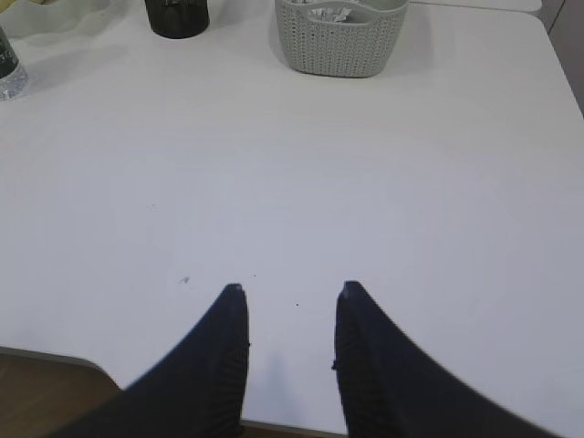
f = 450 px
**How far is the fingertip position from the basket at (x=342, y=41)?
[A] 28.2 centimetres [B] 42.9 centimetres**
B

